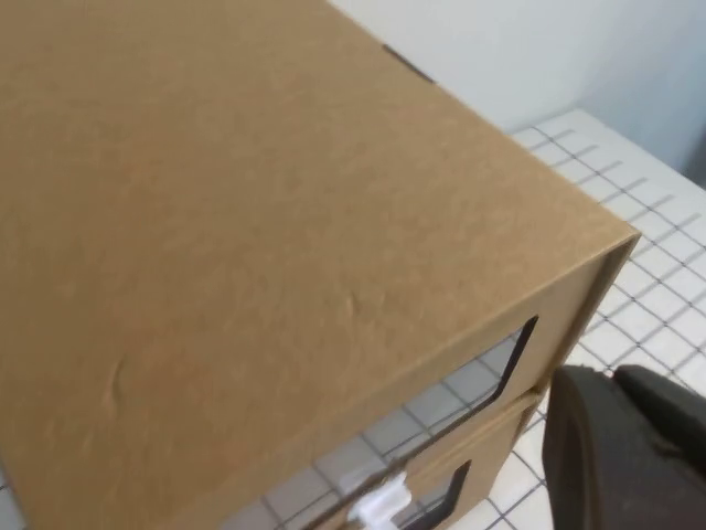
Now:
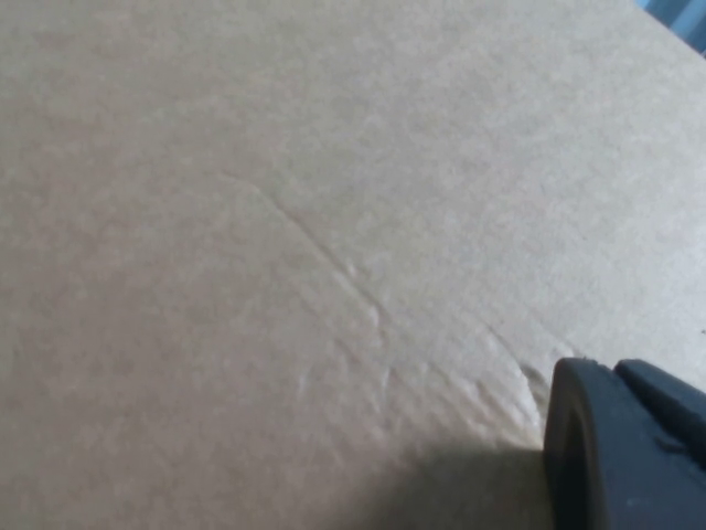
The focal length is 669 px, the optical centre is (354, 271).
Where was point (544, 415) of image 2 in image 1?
[405, 328]
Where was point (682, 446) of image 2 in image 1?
on the gripper
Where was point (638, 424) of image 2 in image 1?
on the gripper
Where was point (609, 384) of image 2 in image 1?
on the gripper
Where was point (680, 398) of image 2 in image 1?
on the gripper
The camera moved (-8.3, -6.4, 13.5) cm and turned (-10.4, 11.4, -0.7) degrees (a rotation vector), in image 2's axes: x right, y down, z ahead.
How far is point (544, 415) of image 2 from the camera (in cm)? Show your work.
Match in image 1: (405, 328)
Lens distortion: small
Without the rotation = (405, 328) rotated by (10.4, -11.4, 0.7) degrees = (271, 206)
Parallax in x = 271 − 544 = -273 px
Pixels from centre = 271 − 354 = -83 px
Depth = (focal length × move right − pixels from centre × move ahead) ÷ parallax = (669 × (-8.3) − (-83) × 13.5) ÷ (-273) = (-5552.7 − (-1120.5)) ÷ (-273) = -4432.2 ÷ (-273) = 16.2 cm
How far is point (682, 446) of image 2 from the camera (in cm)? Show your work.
Match in image 1: it moves with the camera, so can't triangulate
Depth ≈ 8.9 cm
